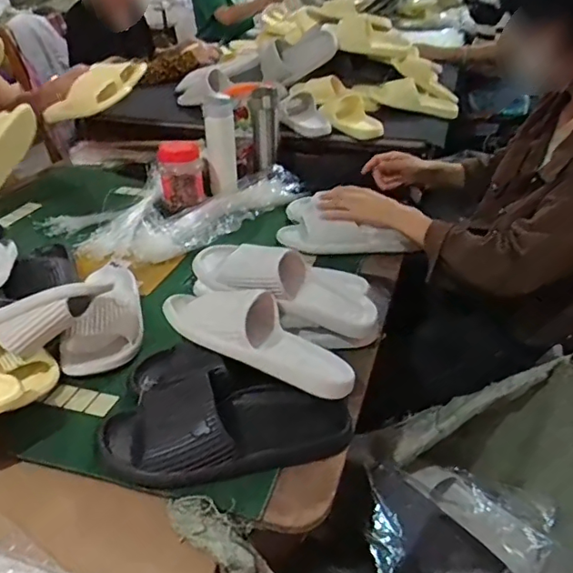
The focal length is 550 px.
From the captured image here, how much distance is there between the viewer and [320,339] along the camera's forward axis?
0.791 metres

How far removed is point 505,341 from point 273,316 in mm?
503

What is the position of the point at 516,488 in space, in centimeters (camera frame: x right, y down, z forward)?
(34.5, 30.4, 83.1)

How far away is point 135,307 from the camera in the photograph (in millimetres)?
842

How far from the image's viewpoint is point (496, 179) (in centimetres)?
113.0

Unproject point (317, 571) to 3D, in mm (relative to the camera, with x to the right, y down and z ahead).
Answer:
(41, 374, 727)

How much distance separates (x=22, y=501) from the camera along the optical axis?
601 millimetres

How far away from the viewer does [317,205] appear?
43.01 inches

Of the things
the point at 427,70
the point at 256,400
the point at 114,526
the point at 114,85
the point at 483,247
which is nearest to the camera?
the point at 114,526

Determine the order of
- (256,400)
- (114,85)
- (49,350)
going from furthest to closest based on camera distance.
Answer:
1. (114,85)
2. (49,350)
3. (256,400)

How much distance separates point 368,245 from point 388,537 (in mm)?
544

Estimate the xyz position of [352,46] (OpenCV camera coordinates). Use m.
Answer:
(0.196, -0.714, 1.650)

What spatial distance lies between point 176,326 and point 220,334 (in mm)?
65

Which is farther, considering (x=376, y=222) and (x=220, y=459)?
(x=376, y=222)

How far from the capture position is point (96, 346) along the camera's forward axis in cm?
77.5

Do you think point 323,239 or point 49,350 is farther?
point 323,239

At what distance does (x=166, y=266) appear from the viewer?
1.022m

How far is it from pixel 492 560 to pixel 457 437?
192 millimetres

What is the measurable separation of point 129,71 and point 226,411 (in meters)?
1.017

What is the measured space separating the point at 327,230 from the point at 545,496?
584 mm

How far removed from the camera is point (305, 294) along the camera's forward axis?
2.605 ft

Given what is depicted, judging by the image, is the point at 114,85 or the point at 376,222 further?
the point at 114,85

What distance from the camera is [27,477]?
624 millimetres
